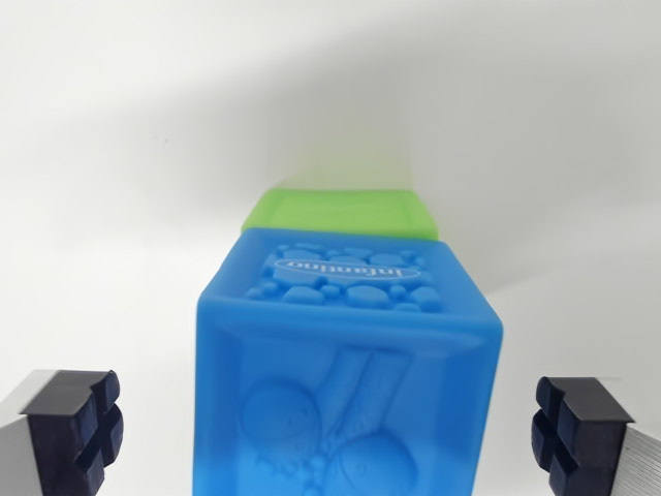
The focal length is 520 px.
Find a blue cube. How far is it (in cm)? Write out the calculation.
Position in the image: (347, 346)
Edge pixels: (197, 361), (495, 368)
Size in pixels = √((495 - 197)² + (368 - 361)²) = 298 px
True size ≈ 5.4 cm
Depth = focal length · true size / size in pixels = 520 · 5.4 / 298 = 9.4 cm
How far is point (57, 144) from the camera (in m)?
0.19
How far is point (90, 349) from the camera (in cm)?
21.3
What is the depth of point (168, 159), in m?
0.19
